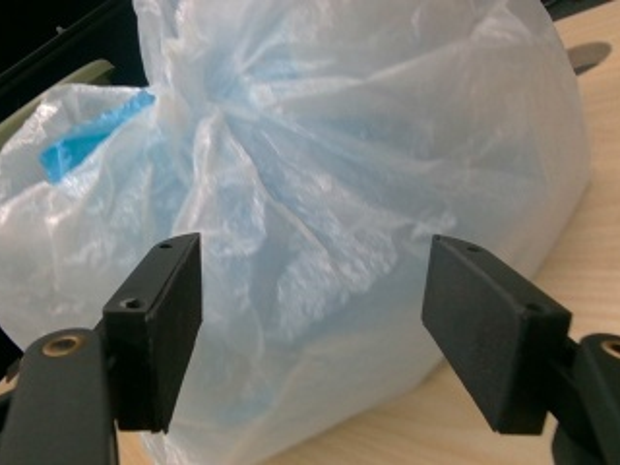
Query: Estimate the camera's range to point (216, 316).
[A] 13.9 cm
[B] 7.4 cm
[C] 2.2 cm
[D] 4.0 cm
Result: A
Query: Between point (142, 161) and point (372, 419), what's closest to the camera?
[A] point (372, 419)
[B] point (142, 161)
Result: B
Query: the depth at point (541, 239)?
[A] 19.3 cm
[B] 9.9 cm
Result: A
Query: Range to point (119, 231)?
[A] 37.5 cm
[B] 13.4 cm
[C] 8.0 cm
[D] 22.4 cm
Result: B
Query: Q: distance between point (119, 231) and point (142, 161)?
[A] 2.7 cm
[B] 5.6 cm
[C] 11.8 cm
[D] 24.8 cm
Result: A
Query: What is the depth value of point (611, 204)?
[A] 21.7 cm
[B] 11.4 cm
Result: A
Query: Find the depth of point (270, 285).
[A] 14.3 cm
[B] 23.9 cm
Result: A
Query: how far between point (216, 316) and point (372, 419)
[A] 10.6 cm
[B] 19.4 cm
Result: A
